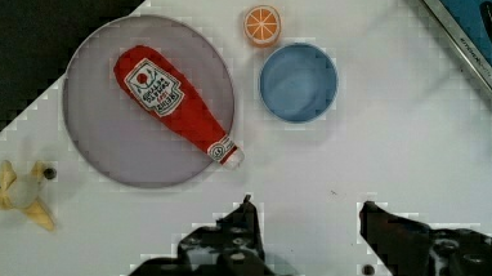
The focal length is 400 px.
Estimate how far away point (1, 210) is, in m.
0.584
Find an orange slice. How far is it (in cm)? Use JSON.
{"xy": [262, 26], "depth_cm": 56.8}
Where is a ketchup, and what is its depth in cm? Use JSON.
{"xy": [174, 106], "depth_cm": 53.1}
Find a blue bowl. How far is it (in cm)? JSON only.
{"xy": [299, 81], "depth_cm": 57.8}
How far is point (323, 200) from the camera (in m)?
0.597
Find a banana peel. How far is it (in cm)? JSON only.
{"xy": [13, 192], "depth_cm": 57.6}
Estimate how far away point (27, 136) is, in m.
0.579
